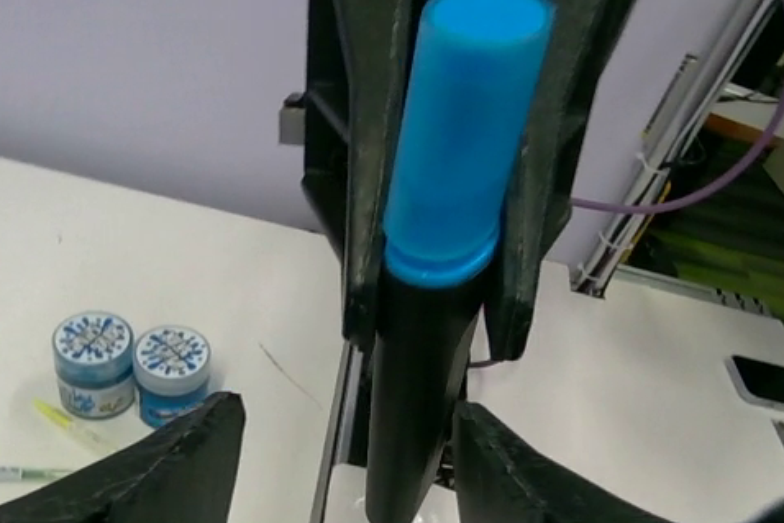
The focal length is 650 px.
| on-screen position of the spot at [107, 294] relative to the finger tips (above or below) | above |
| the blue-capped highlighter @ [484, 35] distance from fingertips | 94 millimeters |
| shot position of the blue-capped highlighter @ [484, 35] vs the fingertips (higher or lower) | higher |
